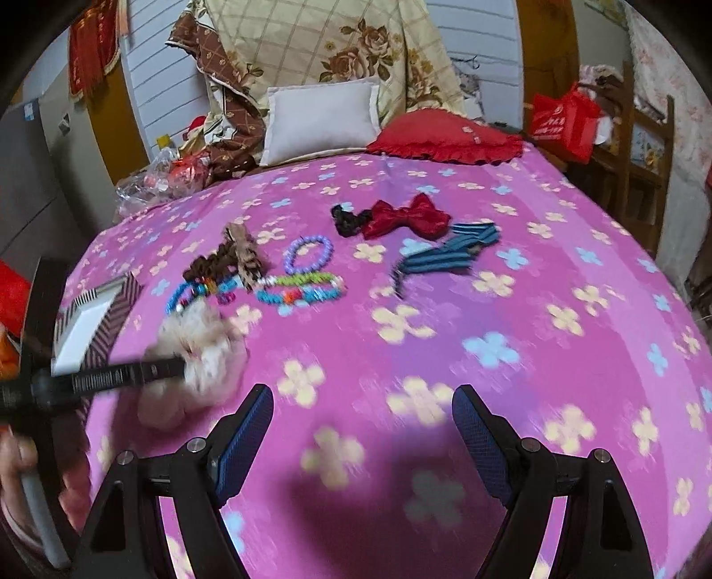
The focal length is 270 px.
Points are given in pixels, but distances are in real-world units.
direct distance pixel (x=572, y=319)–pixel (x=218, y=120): 119 centimetres
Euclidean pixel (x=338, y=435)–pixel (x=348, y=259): 19 centimetres
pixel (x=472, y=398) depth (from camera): 9 centimetres
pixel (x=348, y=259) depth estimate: 30 centimetres
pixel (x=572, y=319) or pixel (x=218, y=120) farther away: pixel (x=218, y=120)
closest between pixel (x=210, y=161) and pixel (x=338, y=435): pixel (x=338, y=435)
